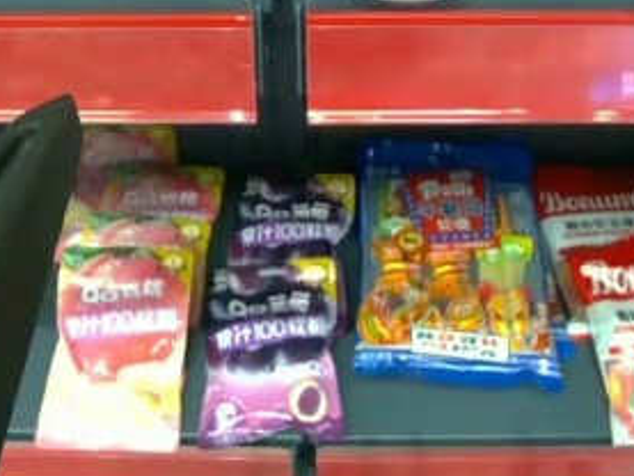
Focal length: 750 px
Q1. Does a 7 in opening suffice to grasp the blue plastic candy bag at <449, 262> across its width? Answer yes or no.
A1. yes

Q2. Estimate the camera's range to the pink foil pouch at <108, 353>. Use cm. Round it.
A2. about 57 cm

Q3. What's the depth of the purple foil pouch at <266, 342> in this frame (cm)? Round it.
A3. about 59 cm

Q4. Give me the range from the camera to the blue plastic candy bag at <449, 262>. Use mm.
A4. about 616 mm

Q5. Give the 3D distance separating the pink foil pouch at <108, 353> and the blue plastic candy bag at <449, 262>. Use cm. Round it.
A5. about 28 cm

